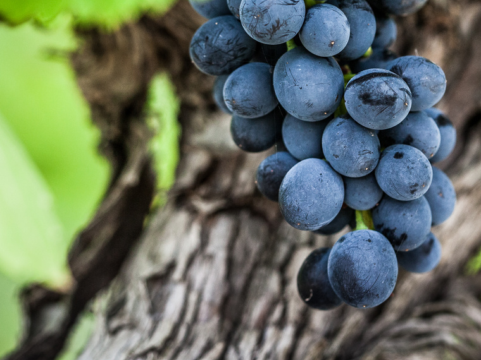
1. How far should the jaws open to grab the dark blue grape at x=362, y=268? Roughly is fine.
15 mm
